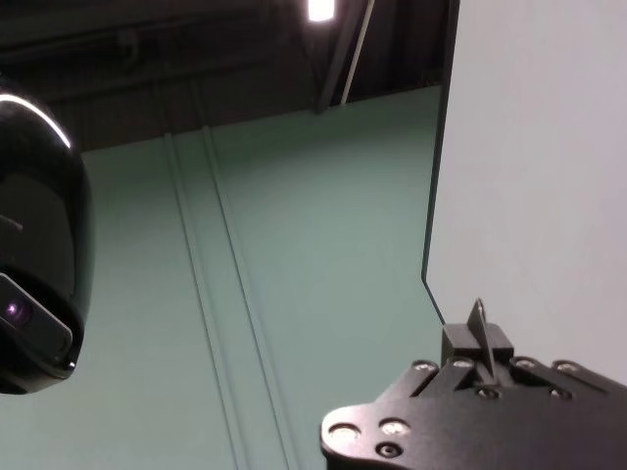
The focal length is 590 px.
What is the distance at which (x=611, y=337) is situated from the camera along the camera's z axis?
0.440 meters

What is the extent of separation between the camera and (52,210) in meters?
0.325

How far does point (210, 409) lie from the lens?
4.817ft

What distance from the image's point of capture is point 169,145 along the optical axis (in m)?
1.920

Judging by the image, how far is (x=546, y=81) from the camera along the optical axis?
42.6 centimetres

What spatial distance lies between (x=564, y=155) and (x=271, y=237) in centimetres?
134.9

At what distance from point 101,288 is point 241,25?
3.419 ft

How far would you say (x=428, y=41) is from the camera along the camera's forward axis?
84.64 inches

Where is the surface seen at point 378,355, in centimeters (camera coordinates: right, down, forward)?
(14.6, 29.6, 155.4)

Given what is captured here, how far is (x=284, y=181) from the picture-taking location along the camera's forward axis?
185.2cm

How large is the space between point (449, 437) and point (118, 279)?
1.665 m

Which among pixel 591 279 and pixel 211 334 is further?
pixel 211 334

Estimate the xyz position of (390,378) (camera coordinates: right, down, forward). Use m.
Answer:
(0.174, 0.349, 1.527)

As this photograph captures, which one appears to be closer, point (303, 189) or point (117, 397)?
point (117, 397)

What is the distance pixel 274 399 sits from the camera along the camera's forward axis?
148.2 cm

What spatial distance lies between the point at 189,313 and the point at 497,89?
4.112ft

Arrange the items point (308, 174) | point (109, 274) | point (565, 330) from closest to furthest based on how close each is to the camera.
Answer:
point (565, 330)
point (109, 274)
point (308, 174)

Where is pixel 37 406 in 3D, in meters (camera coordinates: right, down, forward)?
(-0.698, 0.402, 1.466)

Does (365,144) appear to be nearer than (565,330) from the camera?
No

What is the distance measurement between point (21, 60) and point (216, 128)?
0.677 meters

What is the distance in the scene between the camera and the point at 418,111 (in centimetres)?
202.5

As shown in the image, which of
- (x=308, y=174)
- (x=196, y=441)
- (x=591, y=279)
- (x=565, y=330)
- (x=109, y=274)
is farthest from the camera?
(x=308, y=174)

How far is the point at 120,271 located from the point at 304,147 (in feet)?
2.263
